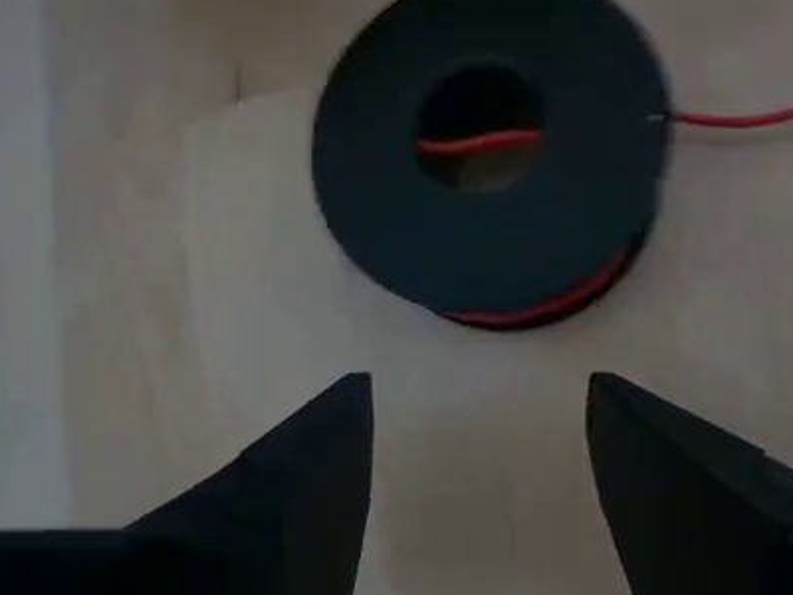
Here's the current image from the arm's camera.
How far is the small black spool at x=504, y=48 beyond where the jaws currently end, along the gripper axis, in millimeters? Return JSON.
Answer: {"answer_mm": 30}
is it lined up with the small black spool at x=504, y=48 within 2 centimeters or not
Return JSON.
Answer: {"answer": false}
